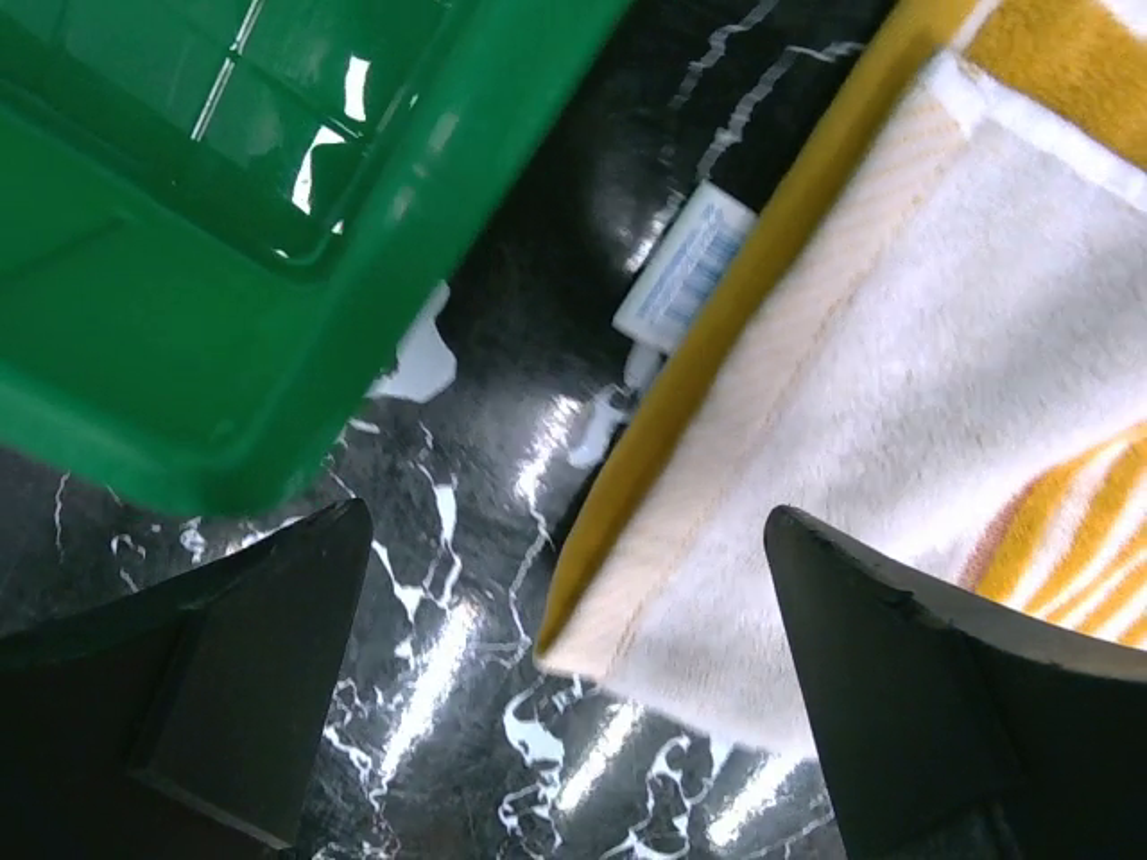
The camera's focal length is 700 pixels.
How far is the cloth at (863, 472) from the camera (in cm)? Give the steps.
Actual size ~ 15.9 cm
Edge pixels: (681, 717), (1105, 150)
Size in pixels = sqrt((1105 - 681)**2 + (717 - 150)**2) = 708 px
Distance from the camera = focal length * actual size / size in pixels = 700 * 15.9 / 708 = 15.7 cm
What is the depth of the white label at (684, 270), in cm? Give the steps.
Actual size ~ 3.6 cm
Edge pixels: (639, 341), (731, 198)
Size in pixels = sqrt((731 - 639)**2 + (341 - 198)**2) = 170 px
Distance from the camera = focal length * actual size / size in pixels = 700 * 3.6 / 170 = 14.8 cm
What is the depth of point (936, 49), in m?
0.13
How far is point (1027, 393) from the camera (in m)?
0.15
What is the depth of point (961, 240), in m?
0.14
